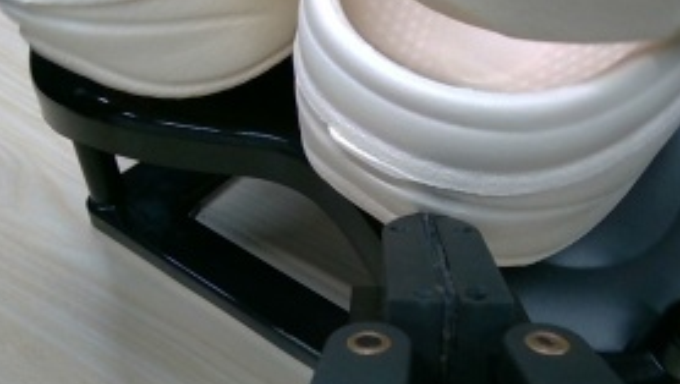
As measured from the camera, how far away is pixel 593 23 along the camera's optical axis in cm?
9.4

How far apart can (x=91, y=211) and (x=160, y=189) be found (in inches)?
1.39

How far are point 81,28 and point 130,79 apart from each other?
0.018 metres

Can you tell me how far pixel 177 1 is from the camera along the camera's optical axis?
13.6 centimetres

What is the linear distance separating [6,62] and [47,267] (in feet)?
0.657

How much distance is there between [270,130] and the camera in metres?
0.181

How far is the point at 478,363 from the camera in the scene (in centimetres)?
7.4

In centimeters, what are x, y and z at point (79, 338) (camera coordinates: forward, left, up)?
(24.6, 11.7, -6.7)

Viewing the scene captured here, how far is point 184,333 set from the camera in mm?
251

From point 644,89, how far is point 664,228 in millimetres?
68

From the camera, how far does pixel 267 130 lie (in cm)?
18.1

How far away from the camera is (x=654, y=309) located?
0.455ft

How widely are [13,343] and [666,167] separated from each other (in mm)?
272

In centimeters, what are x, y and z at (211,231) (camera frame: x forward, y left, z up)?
(28.0, 6.6, -2.1)

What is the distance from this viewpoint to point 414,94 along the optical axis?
11.5 centimetres

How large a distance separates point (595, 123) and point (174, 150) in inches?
5.54

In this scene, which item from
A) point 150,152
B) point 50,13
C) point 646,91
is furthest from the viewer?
point 150,152

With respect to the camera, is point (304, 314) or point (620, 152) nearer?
point (620, 152)

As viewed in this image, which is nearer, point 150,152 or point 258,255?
point 150,152

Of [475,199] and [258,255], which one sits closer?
[475,199]

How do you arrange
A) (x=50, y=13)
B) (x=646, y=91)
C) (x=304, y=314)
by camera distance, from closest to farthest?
(x=646, y=91)
(x=50, y=13)
(x=304, y=314)

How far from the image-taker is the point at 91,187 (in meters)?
0.278

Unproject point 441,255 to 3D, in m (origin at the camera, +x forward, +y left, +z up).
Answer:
(0.089, -0.017, -0.011)
